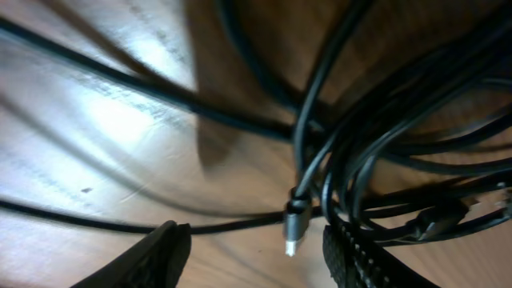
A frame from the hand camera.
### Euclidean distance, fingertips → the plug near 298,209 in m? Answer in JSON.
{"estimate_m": 0.020}

